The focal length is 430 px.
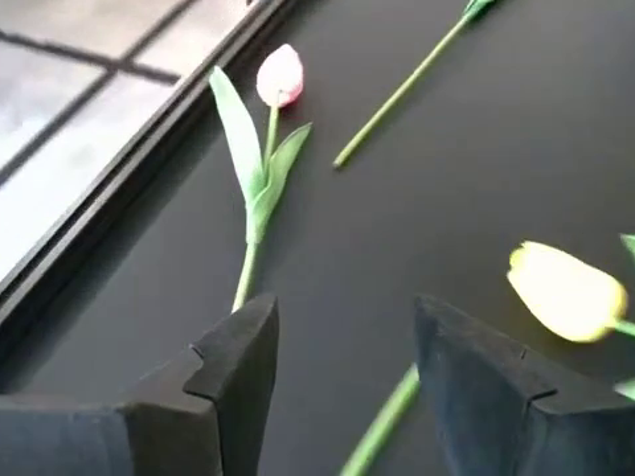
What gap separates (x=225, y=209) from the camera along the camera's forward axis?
0.825ft

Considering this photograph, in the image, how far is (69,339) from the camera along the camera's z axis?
0.212 meters

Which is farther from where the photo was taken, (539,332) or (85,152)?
(85,152)

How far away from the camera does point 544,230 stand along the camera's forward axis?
0.228 metres

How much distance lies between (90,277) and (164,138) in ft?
0.324

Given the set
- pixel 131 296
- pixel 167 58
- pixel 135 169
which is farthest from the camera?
pixel 167 58

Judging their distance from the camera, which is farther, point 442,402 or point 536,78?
point 536,78

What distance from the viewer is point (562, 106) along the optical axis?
280mm

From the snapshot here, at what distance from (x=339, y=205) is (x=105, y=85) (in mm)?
1875

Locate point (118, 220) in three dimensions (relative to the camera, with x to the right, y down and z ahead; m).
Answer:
(-0.118, -0.011, 0.252)

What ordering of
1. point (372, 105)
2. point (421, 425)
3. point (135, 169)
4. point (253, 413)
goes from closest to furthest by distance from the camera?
point (253, 413), point (421, 425), point (135, 169), point (372, 105)

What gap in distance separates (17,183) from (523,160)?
5.586 feet

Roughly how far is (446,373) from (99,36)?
2394mm

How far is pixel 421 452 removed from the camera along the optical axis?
0.568 ft

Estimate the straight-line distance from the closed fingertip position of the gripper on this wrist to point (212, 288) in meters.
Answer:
0.130

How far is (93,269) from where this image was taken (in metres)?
0.235

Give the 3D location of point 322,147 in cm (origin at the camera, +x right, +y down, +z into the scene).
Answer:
(0.3, -5.8, 27.5)

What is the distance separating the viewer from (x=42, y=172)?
1500 millimetres

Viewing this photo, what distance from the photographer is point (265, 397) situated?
0.089 meters

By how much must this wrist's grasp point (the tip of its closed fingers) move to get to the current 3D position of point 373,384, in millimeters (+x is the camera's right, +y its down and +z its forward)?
(16, 45, 81)

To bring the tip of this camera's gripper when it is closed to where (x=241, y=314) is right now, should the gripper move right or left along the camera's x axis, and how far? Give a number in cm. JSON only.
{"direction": "left", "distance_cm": 2.4}

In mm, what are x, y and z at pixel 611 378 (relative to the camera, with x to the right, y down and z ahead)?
(126, 61, 184)

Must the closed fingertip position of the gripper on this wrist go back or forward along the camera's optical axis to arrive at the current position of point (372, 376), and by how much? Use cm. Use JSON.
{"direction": "forward", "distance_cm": 8.3}

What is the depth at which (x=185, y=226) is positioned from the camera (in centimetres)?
24.6

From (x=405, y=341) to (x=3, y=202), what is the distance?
1.666 metres

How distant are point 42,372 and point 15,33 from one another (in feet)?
8.345

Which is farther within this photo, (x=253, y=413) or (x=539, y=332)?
(x=539, y=332)
